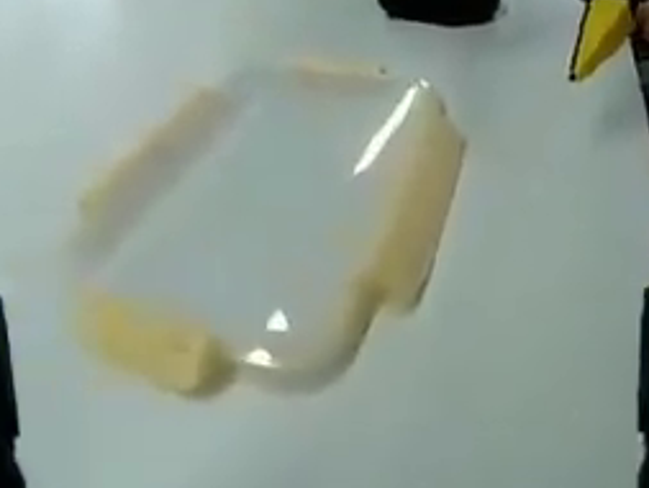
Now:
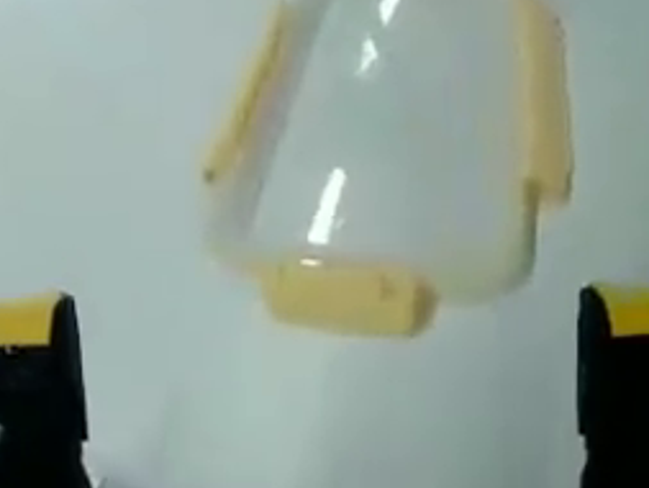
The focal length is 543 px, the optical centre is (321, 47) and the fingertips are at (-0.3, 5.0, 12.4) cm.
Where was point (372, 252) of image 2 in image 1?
[187, 309]
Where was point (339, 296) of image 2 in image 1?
[134, 337]
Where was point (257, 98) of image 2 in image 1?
[147, 159]
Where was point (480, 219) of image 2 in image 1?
[304, 306]
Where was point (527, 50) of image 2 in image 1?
[412, 162]
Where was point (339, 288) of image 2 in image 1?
[136, 330]
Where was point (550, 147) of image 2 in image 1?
[406, 257]
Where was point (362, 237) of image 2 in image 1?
[191, 294]
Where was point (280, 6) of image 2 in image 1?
[201, 90]
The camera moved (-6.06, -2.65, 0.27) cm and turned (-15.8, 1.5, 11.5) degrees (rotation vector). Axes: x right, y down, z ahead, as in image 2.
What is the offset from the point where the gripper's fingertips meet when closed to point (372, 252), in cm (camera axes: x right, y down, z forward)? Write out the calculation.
Same point in image 1: (187, 309)
Lens distortion: noticeable, but triangulation still works here
With the camera's turn undone = (187, 309) rotated by (15.8, -1.5, -11.5) degrees = (221, 164)
Parallax in x = 221 − 372 = -151 px
Pixels from centre = 221 − 321 = -100 px
Depth = (focal length × move right − pixels from centre × move ahead) ÷ parallax = (543 × (-6.06) − (-100) × 0.27) ÷ (-151) = (-3290.58 − (-27)) ÷ (-151) = -3263.58 ÷ (-151) = 21.6 cm
Right of the camera ≈ 2.1 cm
Down from the camera ≈ 8.6 cm
Offset = (right, down, depth) − fingertips = (2.1, 8.6, 21.6) − (-0.3, 5.0, 12.4) = (2.4, 3.6, 9.2) cm
If I closed now, would that point be between the fingertips? no
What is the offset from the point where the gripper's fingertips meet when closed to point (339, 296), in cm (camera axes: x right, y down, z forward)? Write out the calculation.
Same point in image 1: (134, 337)
Lens distortion: too large to triangulate
Depth ≈ 19.0 cm
Right of the camera ≈ 0.7 cm
Down from the camera ≈ 9.4 cm
Offset = (right, down, depth) − fingertips = (0.7, 9.4, 19.0) − (-0.3, 5.0, 12.4) = (1.0, 4.4, 6.6) cm
If I closed now, would that point be between the fingertips? no
